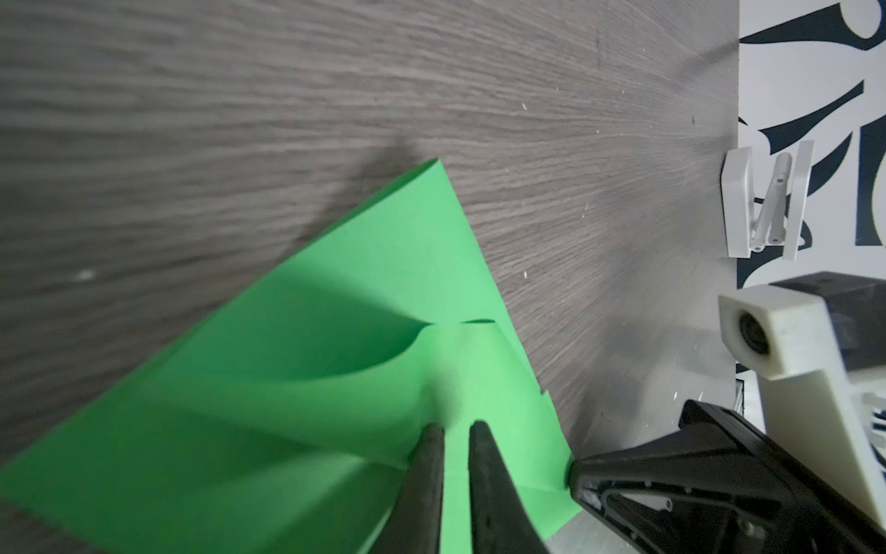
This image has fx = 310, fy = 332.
(1) How far left/right, up/down and in/out from the fingertips is the green paper near [370, 298]? I need it in cm.
Solution: left by 2.0cm, up by 4.5cm and forward by 0.7cm
